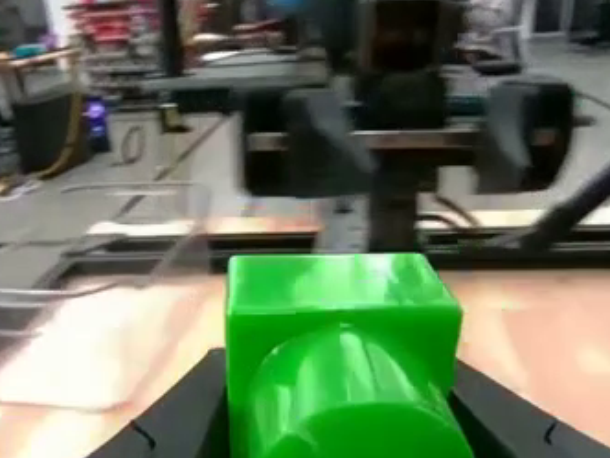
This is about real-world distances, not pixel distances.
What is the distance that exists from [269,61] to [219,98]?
14.1 cm

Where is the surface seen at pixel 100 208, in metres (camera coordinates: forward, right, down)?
(3.479, -1.217, -0.119)

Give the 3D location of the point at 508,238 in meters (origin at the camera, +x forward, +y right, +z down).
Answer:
(0.626, 0.208, 0.010)

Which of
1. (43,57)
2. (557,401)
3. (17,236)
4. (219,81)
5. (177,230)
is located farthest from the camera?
(43,57)

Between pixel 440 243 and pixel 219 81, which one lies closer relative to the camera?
pixel 440 243

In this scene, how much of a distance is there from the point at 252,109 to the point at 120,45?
5255mm

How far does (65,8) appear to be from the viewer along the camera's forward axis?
4.823m

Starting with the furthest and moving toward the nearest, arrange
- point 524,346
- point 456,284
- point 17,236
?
point 17,236, point 456,284, point 524,346

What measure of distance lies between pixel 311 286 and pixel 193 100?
1.113 meters

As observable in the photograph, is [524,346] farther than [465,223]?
No

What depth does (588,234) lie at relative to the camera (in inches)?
25.21

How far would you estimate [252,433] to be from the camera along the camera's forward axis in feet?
0.234

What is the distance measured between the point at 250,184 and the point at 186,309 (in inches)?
9.79

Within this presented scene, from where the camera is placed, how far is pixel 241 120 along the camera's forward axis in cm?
32.7

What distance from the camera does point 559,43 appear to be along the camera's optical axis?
17.124 feet

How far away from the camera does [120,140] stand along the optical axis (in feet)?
15.611

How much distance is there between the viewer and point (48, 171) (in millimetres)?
4037

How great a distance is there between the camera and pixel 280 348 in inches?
2.98

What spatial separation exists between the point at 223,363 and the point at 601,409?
38.9 cm

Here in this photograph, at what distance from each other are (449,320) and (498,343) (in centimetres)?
44.4

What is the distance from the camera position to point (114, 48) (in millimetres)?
5087

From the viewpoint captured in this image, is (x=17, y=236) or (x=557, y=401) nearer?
(x=557, y=401)

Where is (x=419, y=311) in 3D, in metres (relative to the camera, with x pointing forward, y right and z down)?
(0.076, 0.014, 0.010)
